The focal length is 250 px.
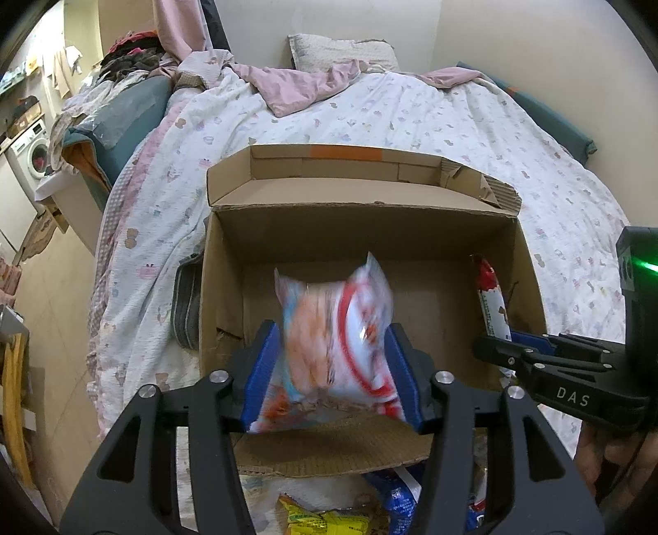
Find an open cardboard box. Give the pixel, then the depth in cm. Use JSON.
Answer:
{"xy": [362, 213], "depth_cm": 19.0}

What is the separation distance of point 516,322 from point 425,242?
0.429 ft

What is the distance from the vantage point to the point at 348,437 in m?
0.171

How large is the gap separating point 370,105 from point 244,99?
338mm

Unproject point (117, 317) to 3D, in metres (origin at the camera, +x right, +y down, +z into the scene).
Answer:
(-0.263, 0.065, 0.224)

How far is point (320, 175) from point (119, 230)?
11.67 inches

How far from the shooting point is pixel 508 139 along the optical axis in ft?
1.949

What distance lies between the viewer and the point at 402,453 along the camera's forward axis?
5.16 inches

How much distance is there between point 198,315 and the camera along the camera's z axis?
0.226 m

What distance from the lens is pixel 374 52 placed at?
3.464 feet

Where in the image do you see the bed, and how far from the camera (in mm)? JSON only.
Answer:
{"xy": [411, 115], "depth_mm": 582}

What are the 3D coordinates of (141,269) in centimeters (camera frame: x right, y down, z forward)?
(-24.2, 0.7, 26.0)

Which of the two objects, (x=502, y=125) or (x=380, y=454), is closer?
(x=380, y=454)

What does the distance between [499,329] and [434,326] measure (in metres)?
0.107

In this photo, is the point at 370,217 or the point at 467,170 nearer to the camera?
the point at 370,217

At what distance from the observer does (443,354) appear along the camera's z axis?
0.788ft

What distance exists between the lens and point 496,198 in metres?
0.235

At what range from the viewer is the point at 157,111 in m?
0.416

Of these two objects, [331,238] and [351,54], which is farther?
[351,54]
